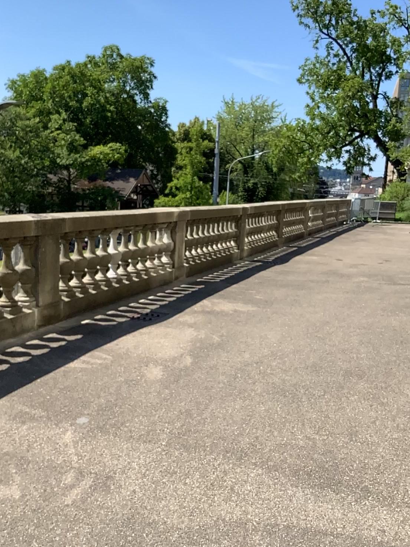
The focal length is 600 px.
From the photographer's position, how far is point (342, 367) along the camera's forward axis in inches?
190

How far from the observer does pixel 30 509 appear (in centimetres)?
267

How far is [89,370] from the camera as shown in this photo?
15.2 ft

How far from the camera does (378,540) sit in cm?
253

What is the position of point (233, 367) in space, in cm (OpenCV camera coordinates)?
(23, 76, 482)

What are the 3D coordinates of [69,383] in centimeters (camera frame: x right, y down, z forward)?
(-97, 80, 430)

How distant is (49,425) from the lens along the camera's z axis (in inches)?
140

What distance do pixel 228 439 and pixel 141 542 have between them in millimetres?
1092

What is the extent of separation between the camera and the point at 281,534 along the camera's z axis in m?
2.55

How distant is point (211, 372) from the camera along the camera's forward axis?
4.66 metres

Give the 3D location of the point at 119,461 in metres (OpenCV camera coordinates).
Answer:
(-0.45, 0.99, 3.15)

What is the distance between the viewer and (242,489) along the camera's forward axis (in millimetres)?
2918

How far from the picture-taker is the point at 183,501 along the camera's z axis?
2.80 metres

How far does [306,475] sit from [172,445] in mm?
771
